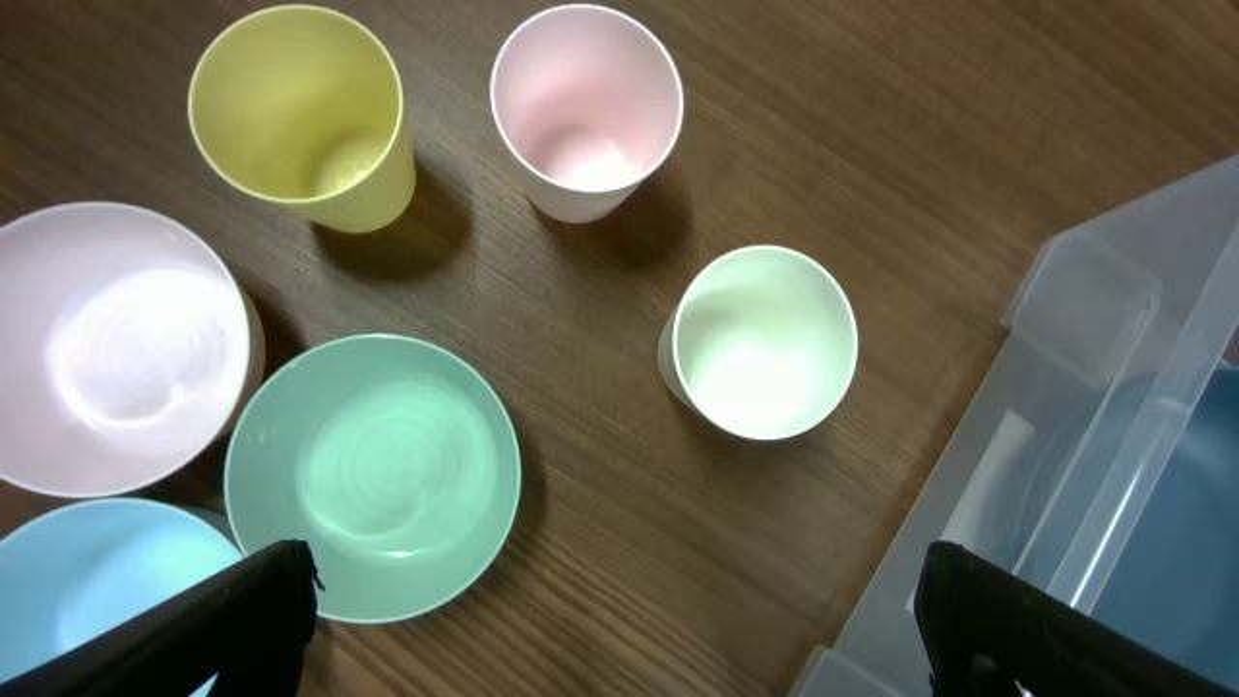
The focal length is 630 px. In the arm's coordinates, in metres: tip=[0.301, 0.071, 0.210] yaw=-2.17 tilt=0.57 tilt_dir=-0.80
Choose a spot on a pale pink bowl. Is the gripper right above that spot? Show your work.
Pale pink bowl: pixel (130, 330)
Where the gripper would land: (561, 461)
Offset right in the picture ≈ -0.206 m
Offset up in the picture ≈ 0.062 m
Picture right, in the arm's axes = (cos(yaw), sin(yaw)) = (cos(-2.17), sin(-2.17)) = (-0.564, -0.826)
Picture up, in the arm's axes = (-sin(yaw), cos(yaw)) = (0.826, -0.564)
Move = offset right × picture right + offset up × picture up = -0.206 × (-0.564, -0.826) + 0.062 × (0.826, -0.564) = (0.167, 0.135) m
New position = tip + move = (0.301, 0.071) + (0.167, 0.135) = (0.468, 0.206) m
Distance to move = √(0.167² + 0.135²) = 0.215 m
Lined up (within 0.02 m)? 0.215 ≥ 0.02, so no
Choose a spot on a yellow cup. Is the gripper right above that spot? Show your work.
Yellow cup: pixel (295, 88)
Where the gripper would land: (561, 461)
Offset right in the picture ≈ -0.121 m
Offset up in the picture ≈ 0.165 m
Picture right, in the arm's axes = (cos(yaw), sin(yaw)) = (cos(-2.17), sin(-2.17)) = (-0.564, -0.826)
Picture up, in the arm's axes = (-sin(yaw), cos(yaw)) = (0.826, -0.564)
Move = offset right × picture right + offset up × picture up = -0.121 × (-0.564, -0.826) + 0.165 × (0.826, -0.564) = (0.205, 0.007) m
New position = tip + move = (0.301, 0.071) + (0.205, 0.007) = (0.506, 0.078) m
Distance to move = √(0.205² + 0.007²) = 0.205 m
Lined up (within 0.02 m)? 0.205 ≥ 0.02, so no
